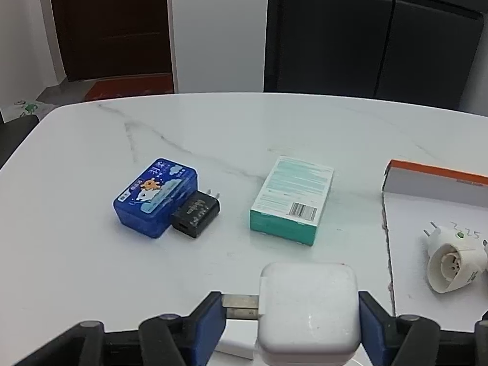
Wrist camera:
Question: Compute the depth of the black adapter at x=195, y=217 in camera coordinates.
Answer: I'd say 36.3 cm.

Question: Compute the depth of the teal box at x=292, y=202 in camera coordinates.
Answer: I'd say 37.5 cm.

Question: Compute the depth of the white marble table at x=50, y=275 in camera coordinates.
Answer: I'd say 31.7 cm.

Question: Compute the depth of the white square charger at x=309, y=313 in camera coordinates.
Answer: I'd say 13.3 cm.

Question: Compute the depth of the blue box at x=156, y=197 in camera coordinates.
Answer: I'd say 36.3 cm.

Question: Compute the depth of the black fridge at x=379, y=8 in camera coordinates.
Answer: I'd say 113.3 cm.

